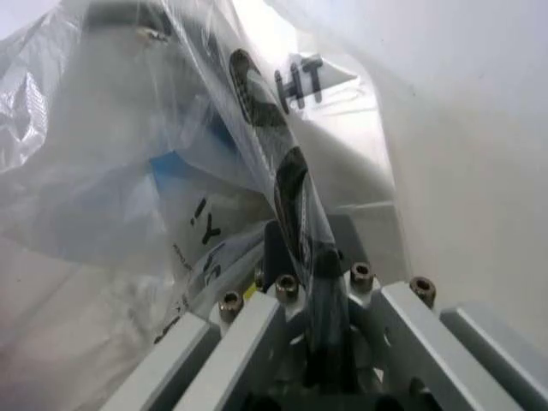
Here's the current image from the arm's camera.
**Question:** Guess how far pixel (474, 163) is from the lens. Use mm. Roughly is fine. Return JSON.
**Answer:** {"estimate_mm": 304}

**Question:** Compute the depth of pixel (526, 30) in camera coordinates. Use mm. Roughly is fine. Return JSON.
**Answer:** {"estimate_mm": 258}

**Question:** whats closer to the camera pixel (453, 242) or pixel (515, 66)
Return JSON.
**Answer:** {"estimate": "pixel (515, 66)"}

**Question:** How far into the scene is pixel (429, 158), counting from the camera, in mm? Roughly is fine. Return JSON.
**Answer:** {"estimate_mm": 314}

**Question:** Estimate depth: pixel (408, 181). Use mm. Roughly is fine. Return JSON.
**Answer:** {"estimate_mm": 326}

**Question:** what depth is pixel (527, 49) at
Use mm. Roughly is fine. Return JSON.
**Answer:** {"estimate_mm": 262}

